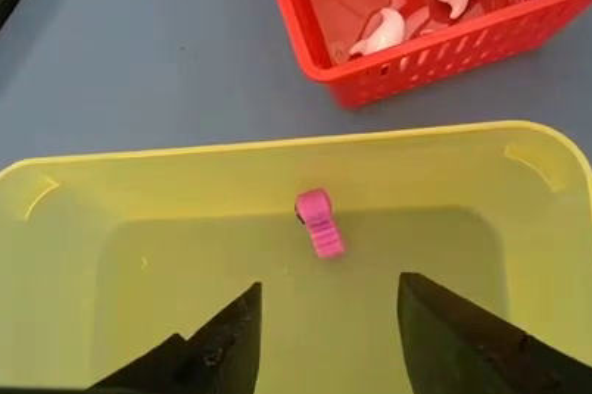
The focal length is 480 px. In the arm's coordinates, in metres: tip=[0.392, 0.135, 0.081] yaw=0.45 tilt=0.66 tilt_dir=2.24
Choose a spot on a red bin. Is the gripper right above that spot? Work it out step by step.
Red bin: at (446, 47)
Going straight down, the gripper lands at: (336, 323)
Error right in the image ~ 0.043 m
Error up in the image ~ 0.086 m
Image right, in the arm's axes = (cos(yaw), sin(yaw)) = (cos(0.45), sin(0.45)) = (0.900, 0.435)
Image up, in the arm's axes = (-sin(yaw), cos(yaw)) = (-0.435, 0.900)
Move = error right * image right + error up * image up = 0.043 * (0.900, 0.435) + 0.086 * (-0.435, 0.900) = (0.001, 0.096) m
New position = tip + move = (0.392, 0.135) + (0.001, 0.096) = (0.393, 0.231) m
Distance to move = sqrt(0.001**2 + 0.096**2) = 0.096 m
Lined up (within 0.02 m)? 0.096 >= 0.02, so no
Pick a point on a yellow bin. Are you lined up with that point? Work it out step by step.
Yellow bin: at (65, 240)
Going straight down, the gripper lands at: (336, 323)
Error right in the image ~ -0.108 m
Error up in the image ~ 0.032 m
Image right, in the arm's axes = (cos(yaw), sin(yaw)) = (cos(0.45), sin(0.45)) = (0.900, 0.435)
Image up, in the arm's axes = (-sin(yaw), cos(yaw)) = (-0.435, 0.900)
Move = error right * image right + error up * image up = -0.108 * (0.900, 0.435) + 0.032 * (-0.435, 0.900) = (-0.111, -0.018) m
New position = tip + move = (0.392, 0.135) + (-0.111, -0.018) = (0.281, 0.117) m
Distance to move = sqrt((-0.111)**2 + (-0.018)**2) = 0.112 m
Lined up (within 0.02 m)? 0.112 >= 0.02, so no
